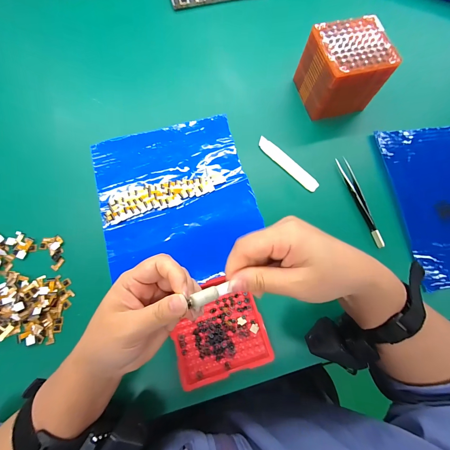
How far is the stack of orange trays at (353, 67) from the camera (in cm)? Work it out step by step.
Opposite edges: (298, 64), (400, 64)
True span across the view: about 14.0 cm
Span in the image = 400 - 298 = 102 px
Focal length: about 250 px
Distance from the camera = focal length * true span / span in the image = 250 * 14.0 / 102 = 34.3 cm
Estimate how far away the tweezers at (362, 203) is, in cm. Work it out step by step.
Opposite edges: (338, 159), (380, 248)
True span across the view: about 12.9 cm
Span in the image = sqrt((380 - 338)^2 + (248 - 159)^2) = 98 px
Distance from the camera = focal length * true span / span in the image = 250 * 12.9 / 98 = 32.9 cm
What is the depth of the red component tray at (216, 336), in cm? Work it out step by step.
Opposite edges: (176, 355), (263, 323)
True span across the view: about 10.5 cm
Span in the image = sqrt((263 - 176)^2 + (355 - 323)^2) = 93 px
Distance from the camera = focal length * true span / span in the image = 250 * 10.5 / 93 = 28.2 cm
